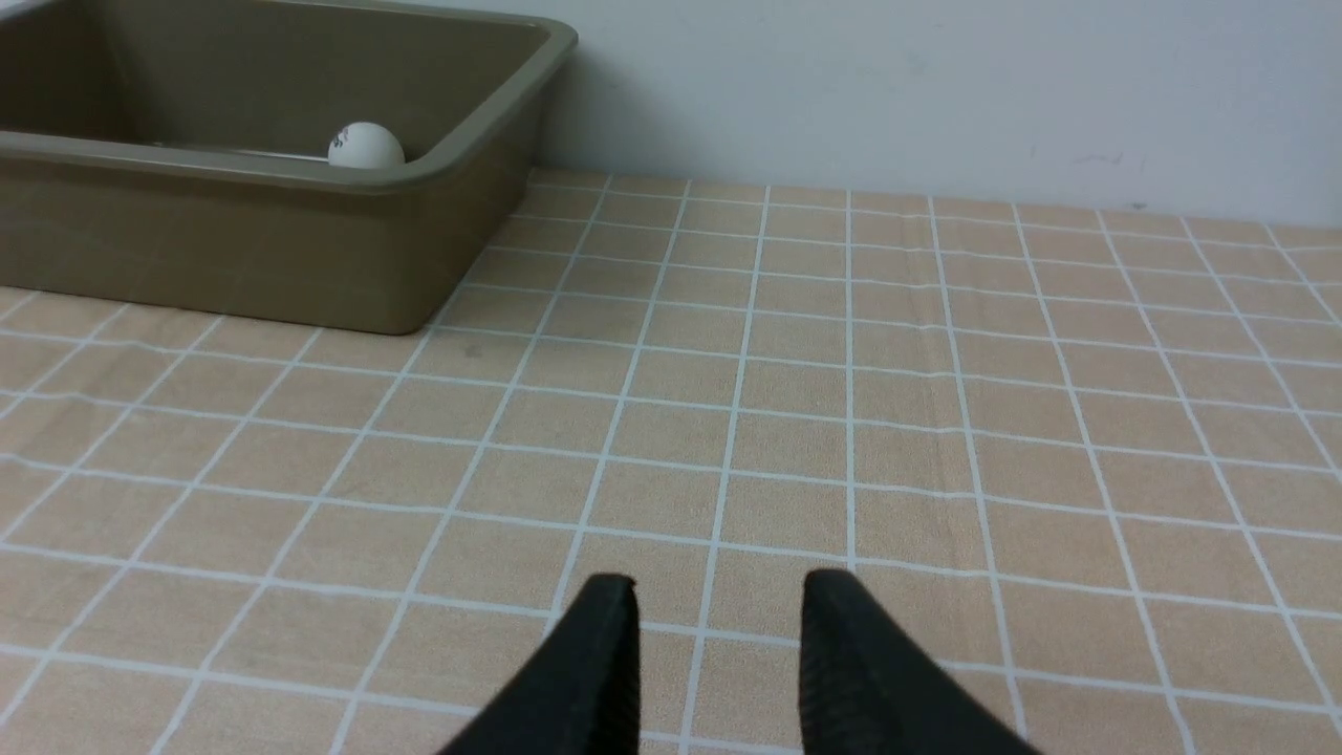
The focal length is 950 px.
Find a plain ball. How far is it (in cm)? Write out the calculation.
Position in the image: (365, 148)
Opposite edges: (329, 145), (399, 145)
Apparent span = 399 - 329 = 70 px
Actual span ~ 3.6 cm
Depth = focal length * actual span / apparent span = 950 * 3.6 / 70 = 48.9 cm
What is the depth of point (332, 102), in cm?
55.8
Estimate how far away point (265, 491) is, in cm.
34.6
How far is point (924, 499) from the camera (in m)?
0.35
